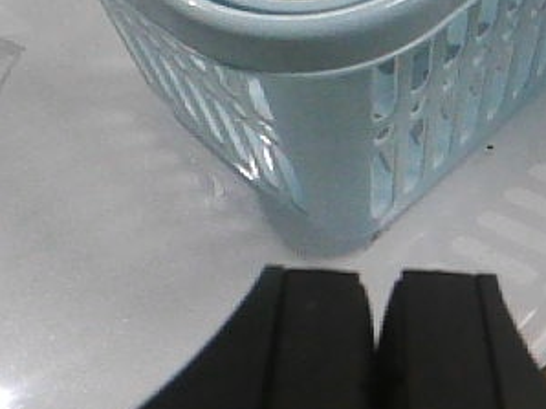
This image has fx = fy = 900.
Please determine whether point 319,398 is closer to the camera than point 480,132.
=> yep
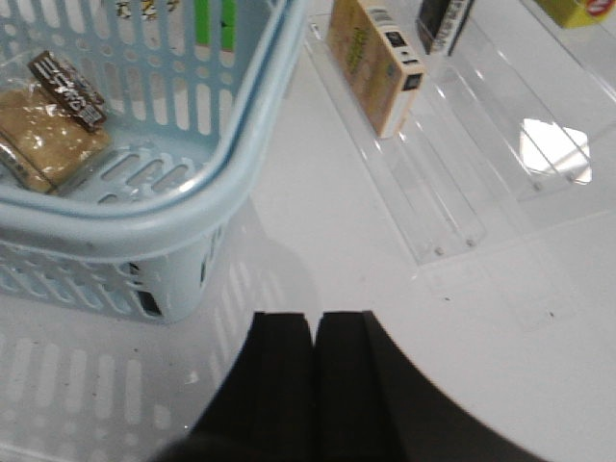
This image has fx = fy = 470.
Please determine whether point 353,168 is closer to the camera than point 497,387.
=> nope
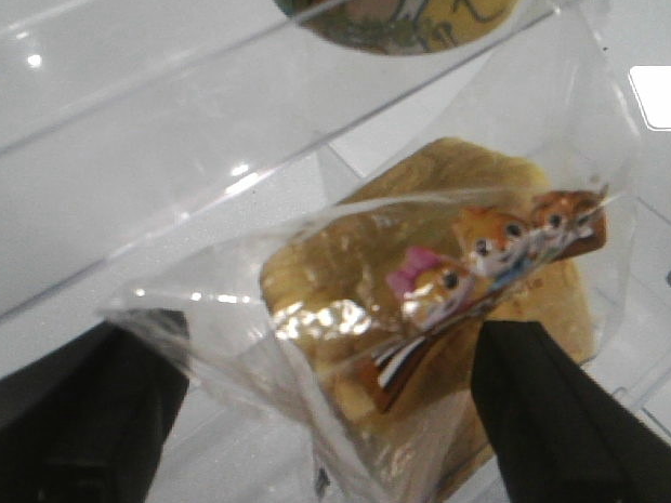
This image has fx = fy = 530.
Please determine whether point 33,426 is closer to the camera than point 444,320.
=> yep
